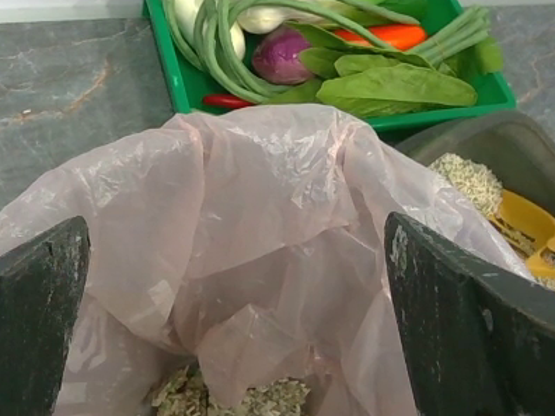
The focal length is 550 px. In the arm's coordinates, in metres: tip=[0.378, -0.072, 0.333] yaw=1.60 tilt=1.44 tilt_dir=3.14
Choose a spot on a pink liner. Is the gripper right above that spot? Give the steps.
Pink liner: at (248, 200)
Spot straight below the gripper: (149, 403)
Gap right in the image: about 0.020 m
Gap up in the image: about 0.047 m
Image right, in the arm's axes = (cos(yaw), sin(yaw)) = (cos(1.60), sin(1.60)) = (-0.029, 1.000)
Image up, in the arm's axes = (-sin(yaw), cos(yaw)) = (-1.000, -0.029)
Move = gap right * image right + gap up * image up = 0.020 * (-0.029, 1.000) + 0.047 * (-1.000, -0.029) = (-0.048, 0.019) m
New position = tip + move = (0.378, -0.072) + (-0.048, 0.019) = (0.330, -0.053) m
Distance to move = sqrt((-0.048)^2 + 0.019^2) = 0.052 m
Lined up (within 0.02 m)? 0.052 >= 0.02, so no
